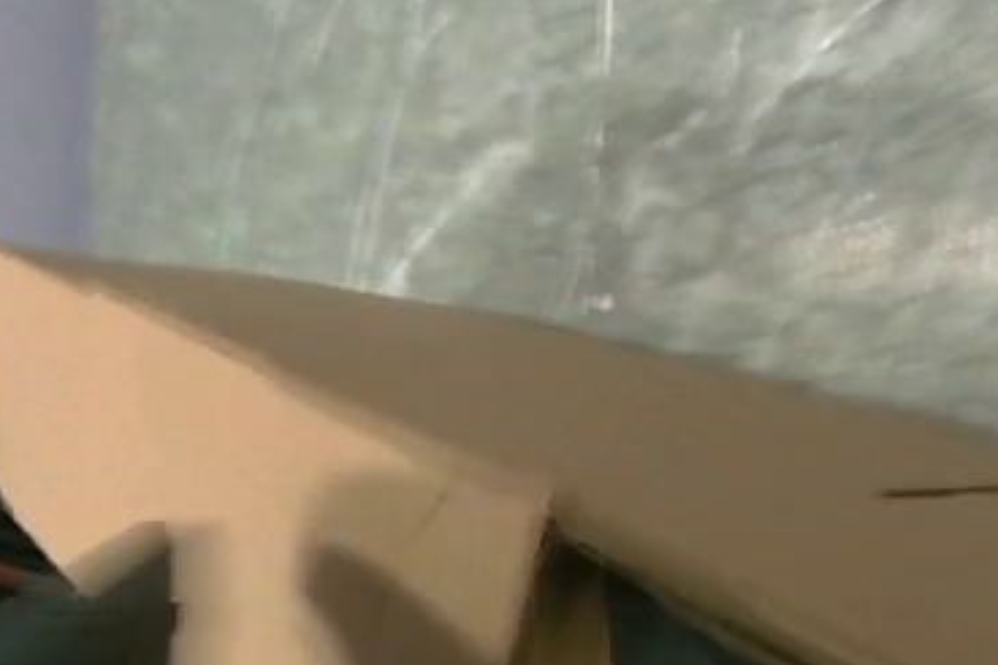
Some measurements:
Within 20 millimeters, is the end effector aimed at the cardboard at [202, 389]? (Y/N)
N.
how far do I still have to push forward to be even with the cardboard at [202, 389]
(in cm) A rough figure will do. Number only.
5
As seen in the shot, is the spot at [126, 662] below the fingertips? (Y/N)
Y.
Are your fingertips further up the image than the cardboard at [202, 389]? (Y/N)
N.
